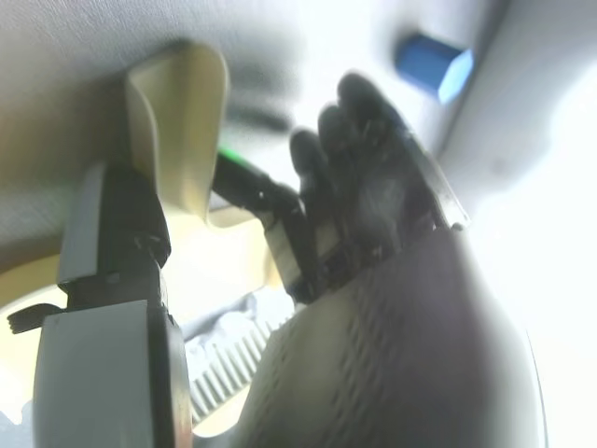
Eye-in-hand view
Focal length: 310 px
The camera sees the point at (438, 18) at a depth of 20.6 centimetres.
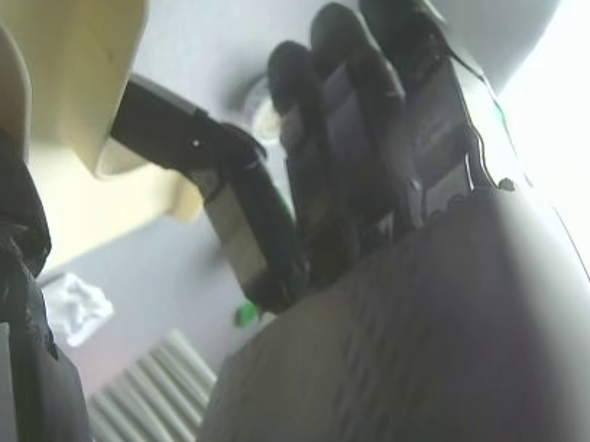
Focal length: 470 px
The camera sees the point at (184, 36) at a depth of 20.6 centimetres.
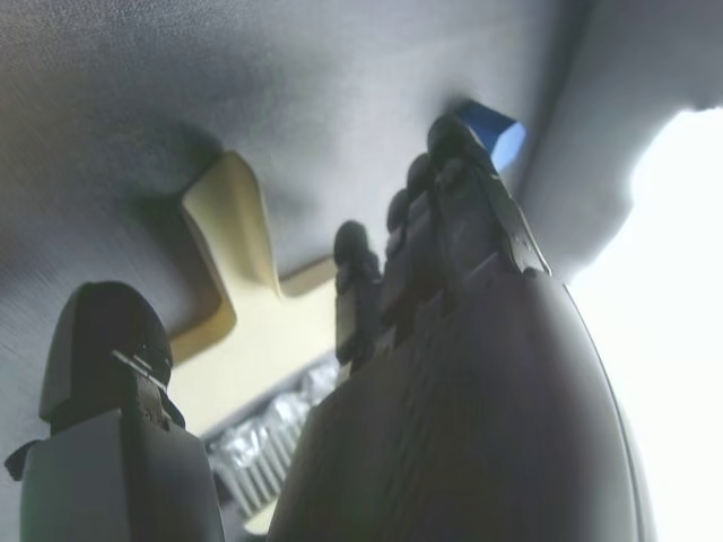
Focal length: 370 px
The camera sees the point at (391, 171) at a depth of 23.1 centimetres.
